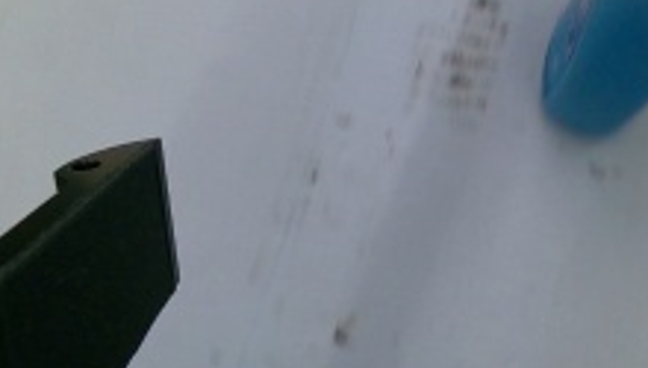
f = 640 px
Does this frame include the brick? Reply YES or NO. NO
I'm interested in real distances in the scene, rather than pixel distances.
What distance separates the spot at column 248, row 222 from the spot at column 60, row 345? 23.4 cm
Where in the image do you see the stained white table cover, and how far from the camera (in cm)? column 272, row 19, 33.2 cm
